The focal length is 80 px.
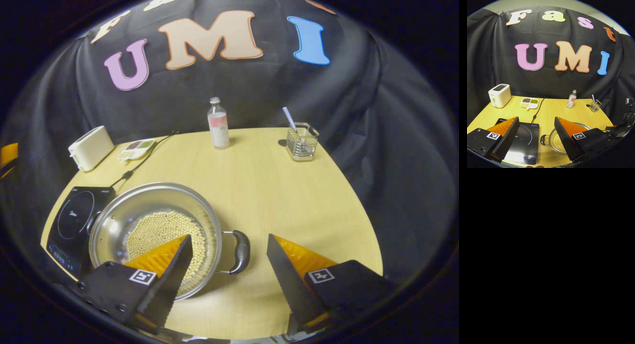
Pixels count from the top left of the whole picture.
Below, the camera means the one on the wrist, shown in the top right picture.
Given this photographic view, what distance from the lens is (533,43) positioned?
0.561 meters

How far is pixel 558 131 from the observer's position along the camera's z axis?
0.110 metres

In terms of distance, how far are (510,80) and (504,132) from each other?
0.717m

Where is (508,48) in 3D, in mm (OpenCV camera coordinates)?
(-384, -396, 555)

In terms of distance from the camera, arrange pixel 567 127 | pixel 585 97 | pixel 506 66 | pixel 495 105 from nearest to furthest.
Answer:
pixel 567 127 → pixel 495 105 → pixel 506 66 → pixel 585 97

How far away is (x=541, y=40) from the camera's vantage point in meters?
0.555

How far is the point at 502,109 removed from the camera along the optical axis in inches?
19.32

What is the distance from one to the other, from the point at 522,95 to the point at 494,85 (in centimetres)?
35.6

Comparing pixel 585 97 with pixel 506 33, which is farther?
pixel 585 97

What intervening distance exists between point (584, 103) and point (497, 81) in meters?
0.988

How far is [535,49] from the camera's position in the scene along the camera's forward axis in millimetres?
587

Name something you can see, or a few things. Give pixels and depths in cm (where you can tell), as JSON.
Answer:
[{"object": "cooktop", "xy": [525, 137], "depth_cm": 26.6}, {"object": "pot", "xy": [557, 142]}]

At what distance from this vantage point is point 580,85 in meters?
0.740

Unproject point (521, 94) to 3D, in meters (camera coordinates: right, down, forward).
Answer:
(-0.310, 0.129, 0.753)

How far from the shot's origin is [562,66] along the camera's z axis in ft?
2.134

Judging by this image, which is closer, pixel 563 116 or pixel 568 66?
pixel 563 116

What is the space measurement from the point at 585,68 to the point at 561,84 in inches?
12.00

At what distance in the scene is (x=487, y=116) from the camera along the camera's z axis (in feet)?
1.207
